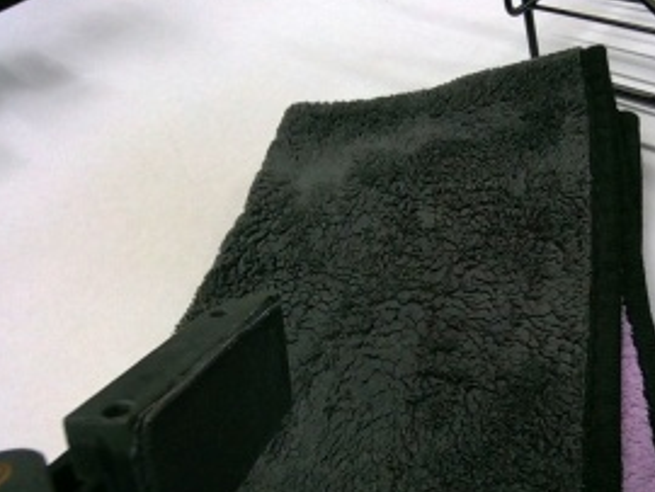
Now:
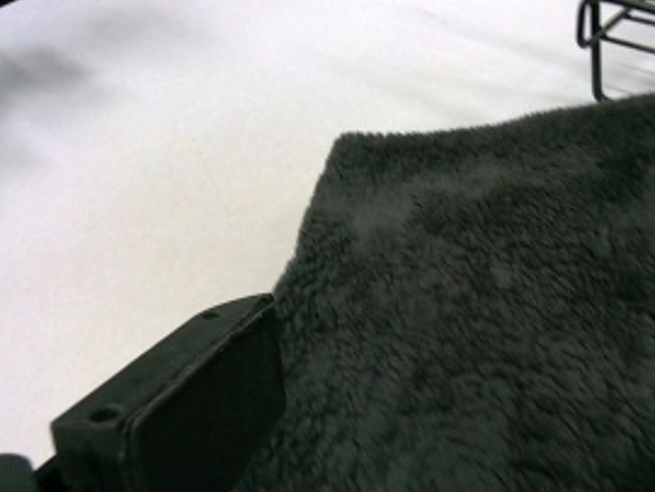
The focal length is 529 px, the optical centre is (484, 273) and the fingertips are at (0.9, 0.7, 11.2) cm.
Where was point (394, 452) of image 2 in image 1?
[317, 370]
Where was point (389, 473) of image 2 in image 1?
[312, 389]
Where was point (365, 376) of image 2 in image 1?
[297, 309]
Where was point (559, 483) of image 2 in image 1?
[459, 386]
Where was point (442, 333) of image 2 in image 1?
[369, 269]
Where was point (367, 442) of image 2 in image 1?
[295, 364]
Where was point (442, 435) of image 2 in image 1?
[360, 353]
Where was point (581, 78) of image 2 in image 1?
[522, 50]
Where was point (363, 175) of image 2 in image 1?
[310, 140]
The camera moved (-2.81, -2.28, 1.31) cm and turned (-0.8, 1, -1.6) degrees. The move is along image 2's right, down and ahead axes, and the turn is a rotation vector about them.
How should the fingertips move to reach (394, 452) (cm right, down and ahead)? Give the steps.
Same point in image 1: (317, 370)
Lens distortion: small
Without the rotation = (317, 370) rotated by (0.8, -1, 1.6) degrees = (305, 358)
Shift in y = 358 - 452 = -94 px
Pixels from centre = 358 - 273 = 85 px
Depth = (focal length * move down - pixels from centre * move ahead) / shift = (529 * (-2.28) - 85 * 1.31) / (-94) = (-1206.12 - 111.35) / (-94) = -1317.47 / (-94) = 14.0 cm
Right of the camera = (x - centre x) * depth / focal length = (394 - 484) * 14.0 / 529 = -2.4 cm
Down from the camera = (y - centre y) * depth / focal length = (452 - 273) * 14.0 / 529 = 4.7 cm
From the fingertips = (right, down, depth) - fingertips = (-2.4, 4.7, 14.0) - (0.9, 0.7, 11.2) = (-3.3, 4.0, 2.8) cm
Would the fingertips close on that exact spot? no
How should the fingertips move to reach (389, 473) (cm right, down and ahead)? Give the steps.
Same point in image 1: (312, 389)
Lens distortion: small
Without the rotation = (312, 389) rotated by (0.8, -1, 1.6) degrees = (299, 377)
Shift in y = 377 - 473 = -96 px
Pixels from centre = 377 - 273 = 104 px
Depth = (focal length * move down - pixels from centre * move ahead) / shift = (529 * (-2.28) - 104 * 1.31) / (-96) = (-1206.12 - 136.24) / (-96) = -1342.36 / (-96) = 14.0 cm
Right of the camera = (x - centre x) * depth / focal length = (389 - 484) * 14.0 / 529 = -2.5 cm
Down from the camera = (y - centre y) * depth / focal length = (473 - 273) * 14.0 / 529 = 5.3 cm
From the fingertips = (right, down, depth) - fingertips = (-2.5, 5.3, 14.0) - (0.9, 0.7, 11.2) = (-3.4, 4.6, 2.8) cm
Would the fingertips close on that exact spot? no
